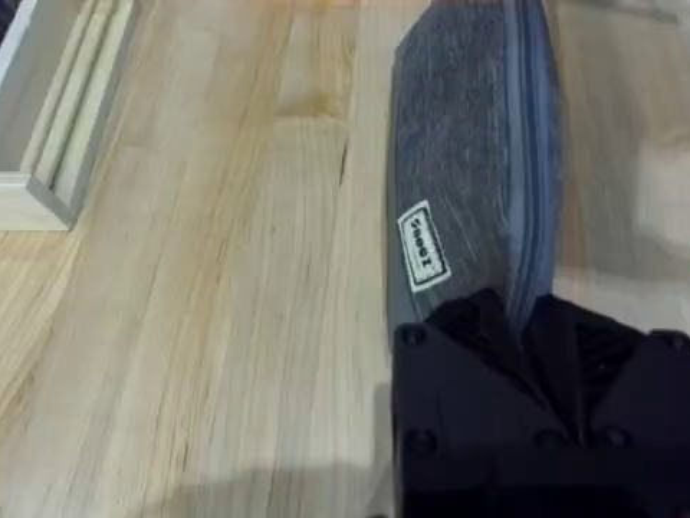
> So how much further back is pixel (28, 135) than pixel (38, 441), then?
58 millimeters
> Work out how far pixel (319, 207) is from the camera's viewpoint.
296 millimeters
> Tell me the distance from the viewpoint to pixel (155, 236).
294 millimeters
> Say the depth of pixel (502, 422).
105 millimeters
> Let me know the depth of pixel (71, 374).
262 millimeters
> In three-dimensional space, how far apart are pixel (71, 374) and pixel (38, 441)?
31 millimeters
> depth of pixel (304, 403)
247 millimeters
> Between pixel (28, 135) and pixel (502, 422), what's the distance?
309 millimeters
